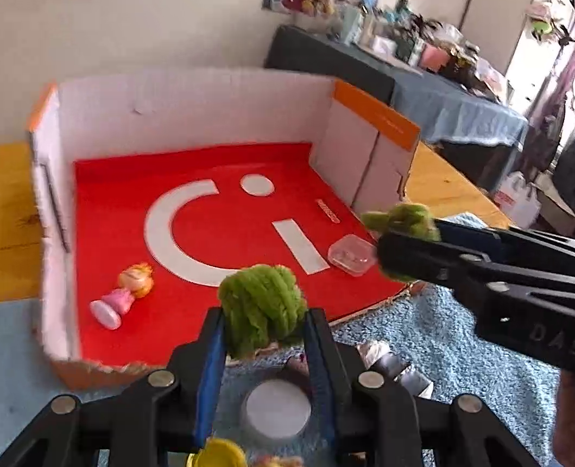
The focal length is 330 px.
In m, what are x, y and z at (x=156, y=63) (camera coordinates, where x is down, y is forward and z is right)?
(-0.612, 1.011, -0.459)

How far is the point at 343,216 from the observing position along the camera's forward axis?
13.21 inches

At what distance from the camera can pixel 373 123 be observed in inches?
11.90

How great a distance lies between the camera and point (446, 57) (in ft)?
4.060

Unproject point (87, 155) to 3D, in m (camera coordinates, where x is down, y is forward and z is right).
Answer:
(-0.073, 0.266, -0.187)

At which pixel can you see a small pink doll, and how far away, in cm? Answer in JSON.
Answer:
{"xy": [124, 294], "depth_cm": 19.5}

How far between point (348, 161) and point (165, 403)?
12.32 inches

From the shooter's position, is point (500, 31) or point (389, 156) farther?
point (500, 31)

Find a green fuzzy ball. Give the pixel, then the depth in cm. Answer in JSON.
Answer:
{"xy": [263, 310], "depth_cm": 11.5}

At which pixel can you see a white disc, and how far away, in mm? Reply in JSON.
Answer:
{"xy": [277, 409], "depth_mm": 173}

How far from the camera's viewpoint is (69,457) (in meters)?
0.045

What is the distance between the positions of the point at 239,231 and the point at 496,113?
4.458ft

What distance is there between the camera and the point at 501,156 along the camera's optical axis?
1.458 m

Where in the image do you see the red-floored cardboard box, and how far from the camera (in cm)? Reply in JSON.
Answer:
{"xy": [211, 161], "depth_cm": 33.9}

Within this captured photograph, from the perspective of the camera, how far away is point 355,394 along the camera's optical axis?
0.245 ft

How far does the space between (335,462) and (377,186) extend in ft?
0.803

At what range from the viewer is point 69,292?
0.196 m

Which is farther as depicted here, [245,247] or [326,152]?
[326,152]

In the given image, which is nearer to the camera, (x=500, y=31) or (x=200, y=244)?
(x=200, y=244)

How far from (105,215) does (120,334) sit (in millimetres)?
120

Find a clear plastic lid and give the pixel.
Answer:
(352,256)

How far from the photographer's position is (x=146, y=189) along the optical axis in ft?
0.977
